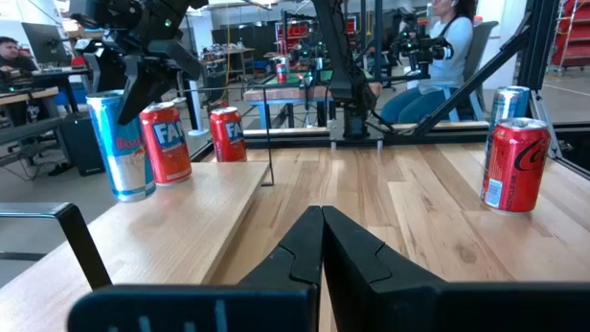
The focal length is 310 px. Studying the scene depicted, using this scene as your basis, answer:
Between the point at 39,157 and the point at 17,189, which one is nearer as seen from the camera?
the point at 17,189

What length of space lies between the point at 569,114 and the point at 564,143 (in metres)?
3.37

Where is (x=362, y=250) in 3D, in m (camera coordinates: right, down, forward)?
(0.015, 0.019, 0.071)

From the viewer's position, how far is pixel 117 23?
13.66 inches

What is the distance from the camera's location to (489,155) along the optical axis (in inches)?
16.99

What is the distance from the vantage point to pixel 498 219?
0.42 metres

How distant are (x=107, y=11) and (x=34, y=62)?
399.0 centimetres

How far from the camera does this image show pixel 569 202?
442 mm

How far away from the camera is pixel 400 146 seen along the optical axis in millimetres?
724

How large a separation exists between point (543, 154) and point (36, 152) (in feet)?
14.33

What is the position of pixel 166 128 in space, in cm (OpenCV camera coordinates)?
(-19.5, -5.7, 46.8)

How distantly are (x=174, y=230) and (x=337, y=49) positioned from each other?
481mm

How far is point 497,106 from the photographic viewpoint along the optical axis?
1.891 ft

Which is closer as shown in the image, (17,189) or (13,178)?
(17,189)

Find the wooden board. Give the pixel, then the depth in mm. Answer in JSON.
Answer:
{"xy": [177, 222], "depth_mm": 387}

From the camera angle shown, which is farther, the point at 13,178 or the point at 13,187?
the point at 13,178

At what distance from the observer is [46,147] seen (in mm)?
3468

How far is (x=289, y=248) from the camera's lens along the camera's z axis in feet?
0.24
